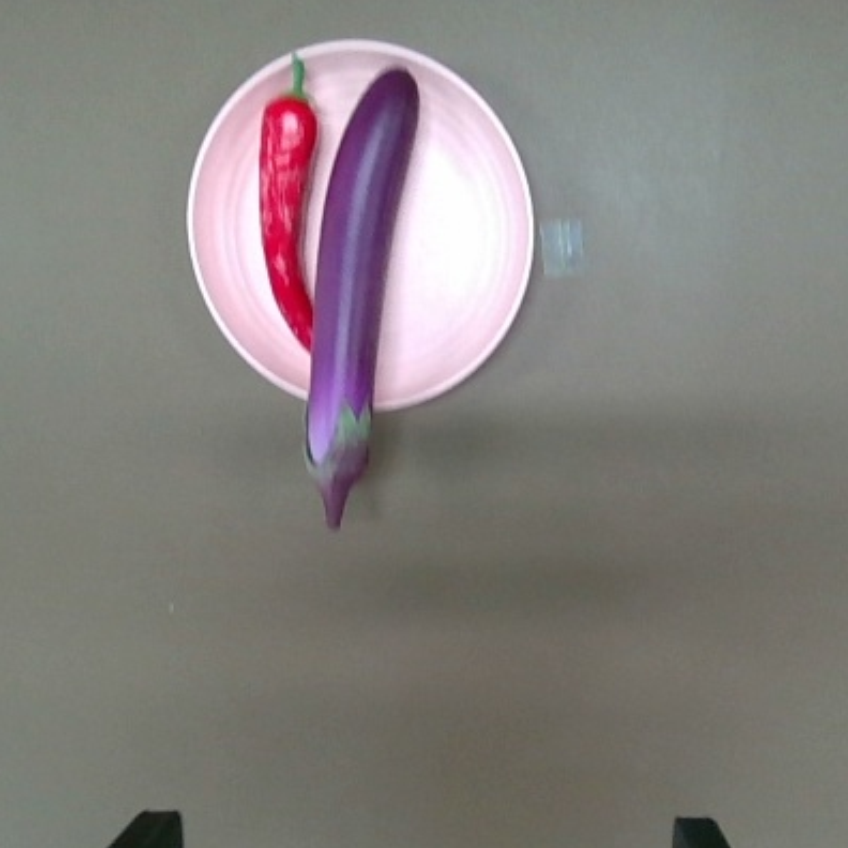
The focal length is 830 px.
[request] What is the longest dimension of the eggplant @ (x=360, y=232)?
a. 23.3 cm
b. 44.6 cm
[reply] a
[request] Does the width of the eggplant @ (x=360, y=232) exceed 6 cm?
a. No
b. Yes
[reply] a
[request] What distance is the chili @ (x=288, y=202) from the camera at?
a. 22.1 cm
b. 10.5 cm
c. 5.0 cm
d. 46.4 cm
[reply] d
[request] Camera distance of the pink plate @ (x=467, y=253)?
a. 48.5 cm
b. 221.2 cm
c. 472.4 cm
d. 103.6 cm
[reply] a
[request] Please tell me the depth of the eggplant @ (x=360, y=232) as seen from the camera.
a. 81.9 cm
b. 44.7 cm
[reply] b
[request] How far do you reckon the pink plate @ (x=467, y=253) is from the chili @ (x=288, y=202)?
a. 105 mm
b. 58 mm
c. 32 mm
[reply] a
